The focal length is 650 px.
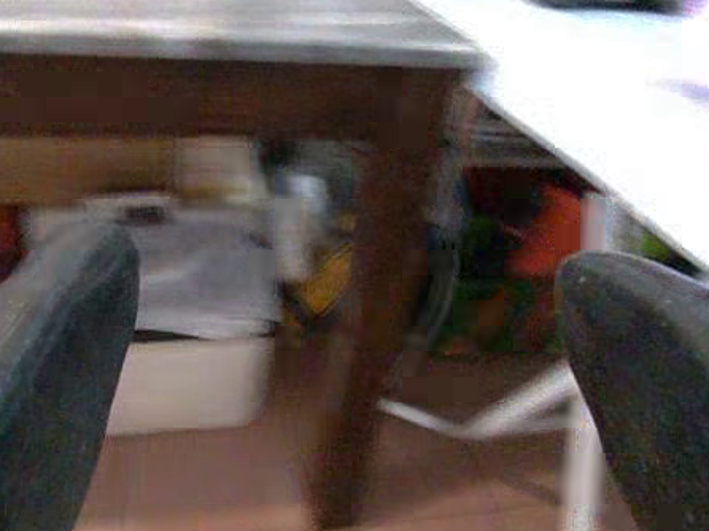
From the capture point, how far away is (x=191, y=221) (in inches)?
41.08

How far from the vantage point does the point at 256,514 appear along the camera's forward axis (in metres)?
0.943

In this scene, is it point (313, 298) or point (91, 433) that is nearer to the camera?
point (91, 433)

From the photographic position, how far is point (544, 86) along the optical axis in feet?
1.582

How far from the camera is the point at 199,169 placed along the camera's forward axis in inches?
41.99

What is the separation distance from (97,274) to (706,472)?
2.87 inches

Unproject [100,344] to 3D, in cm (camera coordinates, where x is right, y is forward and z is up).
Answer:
(-3.2, 8.0, -1.0)

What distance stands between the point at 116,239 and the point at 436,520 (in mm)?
980

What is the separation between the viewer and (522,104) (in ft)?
1.655

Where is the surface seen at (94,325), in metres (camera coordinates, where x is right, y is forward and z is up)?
(-0.032, 0.077, -0.007)

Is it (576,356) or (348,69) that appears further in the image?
(348,69)

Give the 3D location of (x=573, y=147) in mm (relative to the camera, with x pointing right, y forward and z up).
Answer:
(150, 451, 82)

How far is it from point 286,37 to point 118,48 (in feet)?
0.404

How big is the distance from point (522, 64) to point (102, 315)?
0.494 meters

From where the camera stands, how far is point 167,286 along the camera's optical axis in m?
0.919

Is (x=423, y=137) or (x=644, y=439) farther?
(x=423, y=137)

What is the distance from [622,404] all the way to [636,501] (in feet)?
0.039

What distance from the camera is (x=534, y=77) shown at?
1.627 feet

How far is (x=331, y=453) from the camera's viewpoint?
84.8cm

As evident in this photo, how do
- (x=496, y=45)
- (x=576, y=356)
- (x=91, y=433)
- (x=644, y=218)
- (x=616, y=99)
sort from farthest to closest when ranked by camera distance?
1. (x=496, y=45)
2. (x=616, y=99)
3. (x=644, y=218)
4. (x=576, y=356)
5. (x=91, y=433)

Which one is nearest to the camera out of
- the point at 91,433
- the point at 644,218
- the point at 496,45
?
the point at 91,433

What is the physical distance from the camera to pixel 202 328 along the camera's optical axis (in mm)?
900

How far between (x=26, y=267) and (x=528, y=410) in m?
0.823
